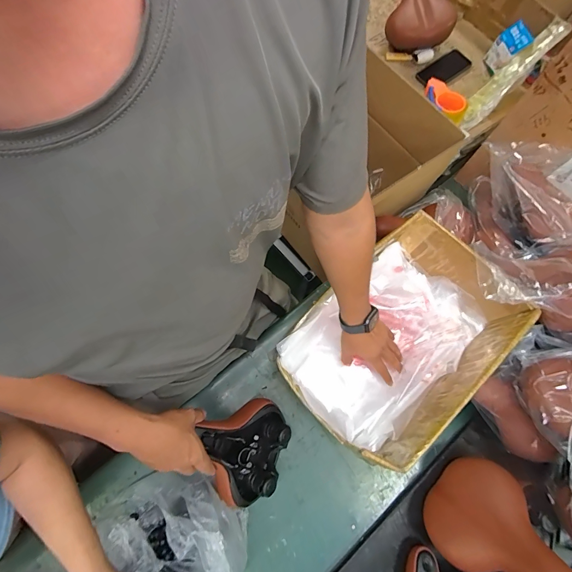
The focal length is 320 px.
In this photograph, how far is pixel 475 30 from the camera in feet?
3.31

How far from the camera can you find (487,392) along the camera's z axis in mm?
565

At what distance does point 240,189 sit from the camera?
0.794 feet

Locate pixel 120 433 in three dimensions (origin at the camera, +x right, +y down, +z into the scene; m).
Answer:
(-0.213, 0.189, 0.416)

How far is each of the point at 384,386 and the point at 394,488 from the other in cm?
20.8

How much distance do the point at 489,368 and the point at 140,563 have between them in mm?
702

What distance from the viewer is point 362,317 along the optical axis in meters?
0.61

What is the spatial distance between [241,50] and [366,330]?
51.9 cm

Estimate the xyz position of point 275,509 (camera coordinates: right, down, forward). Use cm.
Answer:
(-2.2, 46.4, 67.1)

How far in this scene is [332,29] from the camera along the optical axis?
221 millimetres

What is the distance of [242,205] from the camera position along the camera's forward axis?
0.26 meters

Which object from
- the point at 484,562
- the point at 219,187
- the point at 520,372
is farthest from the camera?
the point at 520,372

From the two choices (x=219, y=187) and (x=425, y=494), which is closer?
(x=219, y=187)

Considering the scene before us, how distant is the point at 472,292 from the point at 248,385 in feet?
1.75

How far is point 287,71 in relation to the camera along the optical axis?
0.21 metres

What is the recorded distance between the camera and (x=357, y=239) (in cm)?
45.2

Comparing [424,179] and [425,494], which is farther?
[424,179]

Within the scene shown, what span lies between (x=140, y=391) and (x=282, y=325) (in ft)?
1.23

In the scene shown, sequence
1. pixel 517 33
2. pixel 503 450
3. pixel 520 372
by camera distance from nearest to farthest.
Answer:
pixel 520 372
pixel 503 450
pixel 517 33

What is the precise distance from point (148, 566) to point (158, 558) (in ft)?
0.07

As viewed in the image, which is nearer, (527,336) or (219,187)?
(219,187)

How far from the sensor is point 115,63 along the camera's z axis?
14.8cm

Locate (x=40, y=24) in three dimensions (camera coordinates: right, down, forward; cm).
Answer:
(-9.7, -10.4, 12.9)
